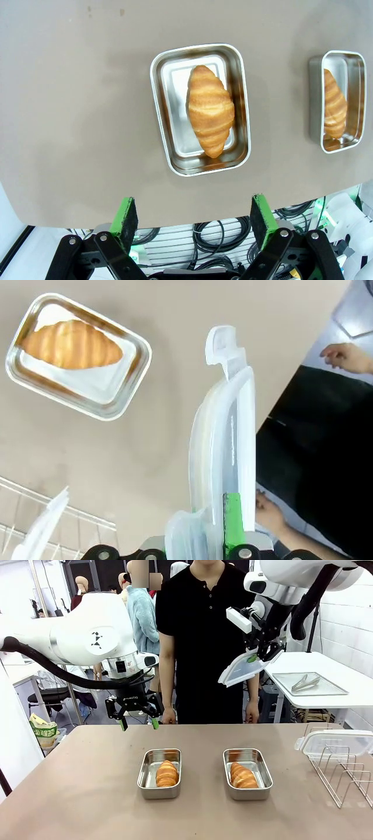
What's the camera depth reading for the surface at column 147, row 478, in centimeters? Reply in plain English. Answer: The surface at column 147, row 478 is at a depth of 54.8 centimeters.
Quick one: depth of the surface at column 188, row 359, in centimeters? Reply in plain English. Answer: From where the picture was taken, the surface at column 188, row 359 is about 50.8 centimeters away.
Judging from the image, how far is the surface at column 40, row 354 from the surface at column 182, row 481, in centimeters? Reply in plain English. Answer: A string stretched from the surface at column 40, row 354 to the surface at column 182, row 481 would measure 33.6 centimeters.
